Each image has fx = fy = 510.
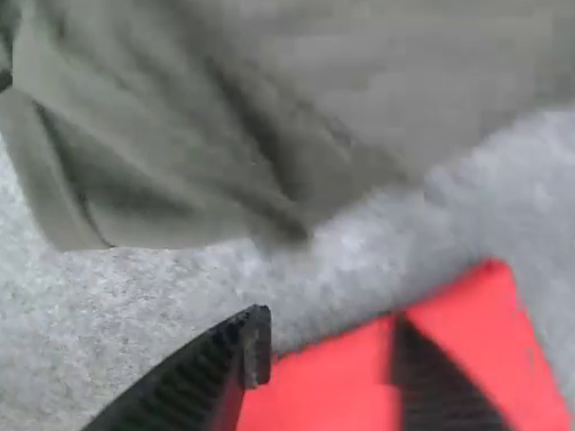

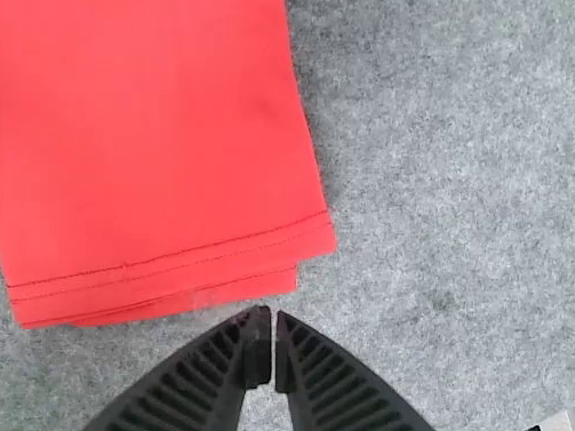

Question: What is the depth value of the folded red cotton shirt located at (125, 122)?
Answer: It's about 23.5 centimeters away.

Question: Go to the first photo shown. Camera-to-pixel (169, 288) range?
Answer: It's 22.8 centimeters away.

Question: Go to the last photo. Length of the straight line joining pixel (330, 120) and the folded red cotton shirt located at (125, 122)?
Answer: 10.4 centimeters

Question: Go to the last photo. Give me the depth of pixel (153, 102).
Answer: Around 23.5 centimeters.

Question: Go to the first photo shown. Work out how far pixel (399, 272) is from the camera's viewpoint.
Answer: It's roughly 23.0 centimeters from the lens.

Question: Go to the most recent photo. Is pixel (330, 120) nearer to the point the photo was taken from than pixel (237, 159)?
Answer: No

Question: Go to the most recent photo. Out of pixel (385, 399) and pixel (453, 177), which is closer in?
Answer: Going with pixel (385, 399).

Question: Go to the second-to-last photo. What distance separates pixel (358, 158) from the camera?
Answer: 21.0 centimeters, roughly.

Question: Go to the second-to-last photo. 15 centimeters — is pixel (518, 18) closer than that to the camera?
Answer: No

